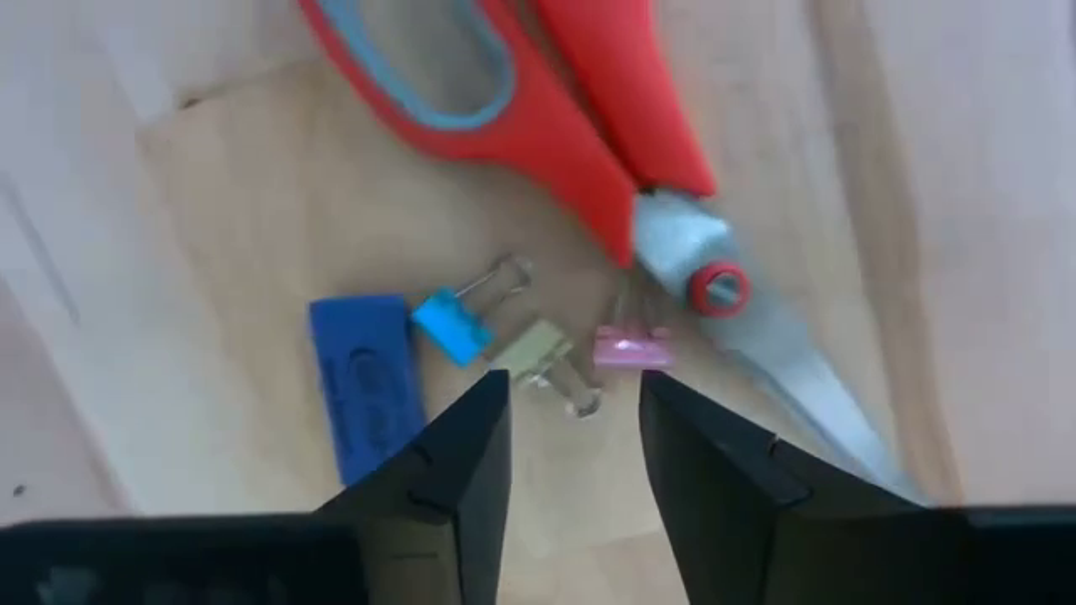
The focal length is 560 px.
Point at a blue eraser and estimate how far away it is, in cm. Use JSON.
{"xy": [360, 325], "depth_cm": 11.1}
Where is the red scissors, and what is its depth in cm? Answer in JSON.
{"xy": [629, 178], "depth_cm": 10.0}
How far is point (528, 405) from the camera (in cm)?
11.9
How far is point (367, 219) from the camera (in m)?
0.11
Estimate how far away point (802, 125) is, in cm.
10.2
